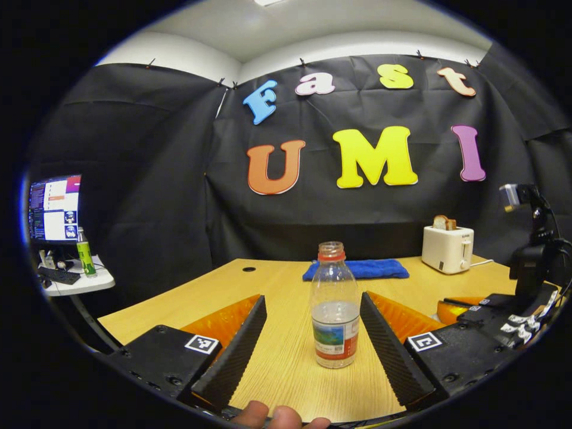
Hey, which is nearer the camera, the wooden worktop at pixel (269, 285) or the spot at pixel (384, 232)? the wooden worktop at pixel (269, 285)
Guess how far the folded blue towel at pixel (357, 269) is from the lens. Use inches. 21.4 inches
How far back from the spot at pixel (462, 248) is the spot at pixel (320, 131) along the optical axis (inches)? 16.4 inches
